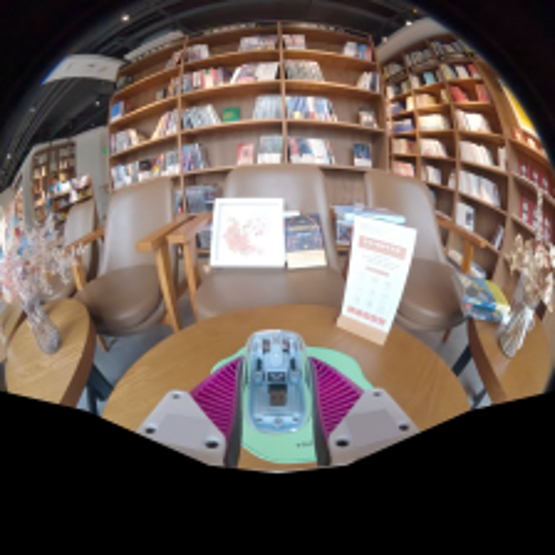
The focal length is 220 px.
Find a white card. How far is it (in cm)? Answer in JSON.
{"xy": [249, 231], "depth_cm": 86.1}
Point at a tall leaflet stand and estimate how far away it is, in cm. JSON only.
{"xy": [375, 273], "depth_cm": 33.6}
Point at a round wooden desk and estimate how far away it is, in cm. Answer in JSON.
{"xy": [174, 355], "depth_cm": 34.6}
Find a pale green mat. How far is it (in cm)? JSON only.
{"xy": [293, 449], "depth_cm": 20.5}
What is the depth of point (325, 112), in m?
1.346
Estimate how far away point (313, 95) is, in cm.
143.9
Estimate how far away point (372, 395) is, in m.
0.092
